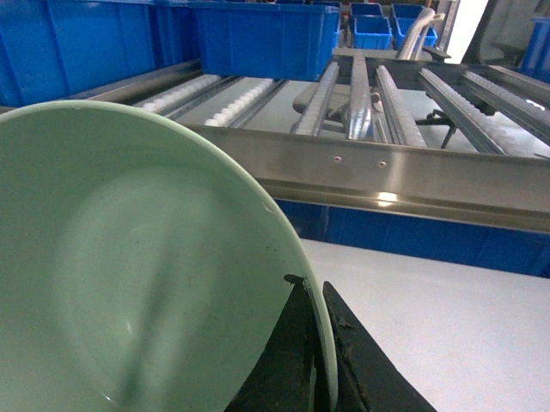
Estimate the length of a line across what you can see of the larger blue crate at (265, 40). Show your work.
Actual span ≈ 34.9 cm
Edge pixels: (200, 38), (331, 43)
Span in pixels = √((331 - 200)² + (43 - 38)²) = 131 px
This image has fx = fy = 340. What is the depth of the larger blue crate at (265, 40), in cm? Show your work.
Depth = focal length × actual span / span in pixels = 340 × 34.9 / 131 = 90.6 cm
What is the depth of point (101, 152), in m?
0.093
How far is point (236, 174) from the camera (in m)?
0.078
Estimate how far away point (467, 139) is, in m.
0.687
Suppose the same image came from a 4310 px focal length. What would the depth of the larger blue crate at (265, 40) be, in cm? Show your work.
Depth = focal length × actual span / span in pixels = 4310 × 34.9 / 131 = 1148.2 cm
